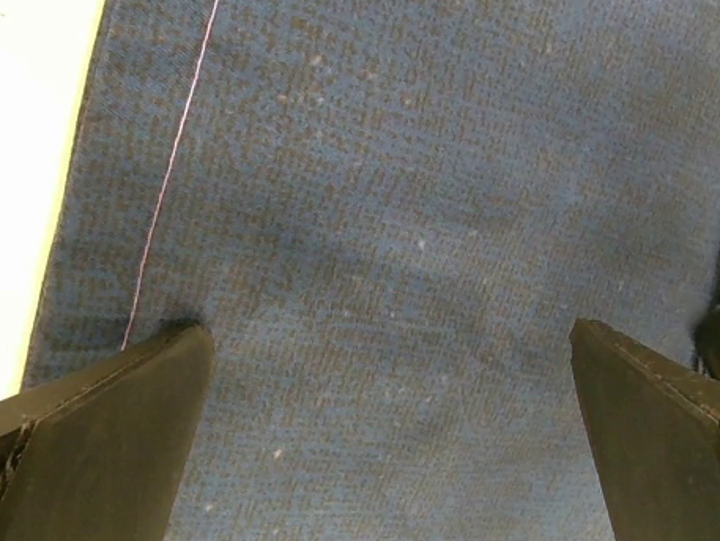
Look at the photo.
Operator: What's the distance to the surface at <13, 144> from the camera position?
Robot: 5.0 inches.
Operator: For my depth test, please say which of the surface at <226, 73> and the surface at <605, 112> is the farther object.
Robot: The surface at <605, 112>.
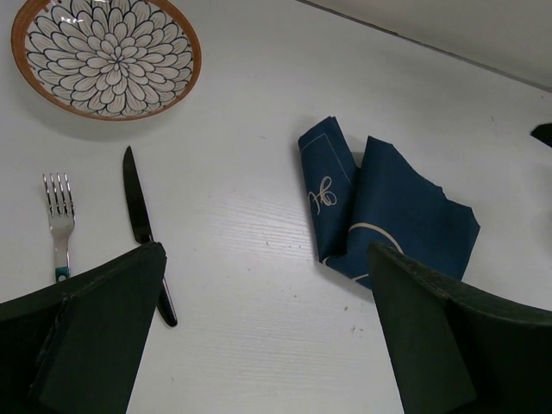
Operator: What's the distance to the surface at <19, 95> from the camera position?
Robot: 15.0 inches.
Operator: For my depth test, please say which of the surface at <402, 285> and the surface at <429, 342> is the farther object.
Robot: The surface at <402, 285>.
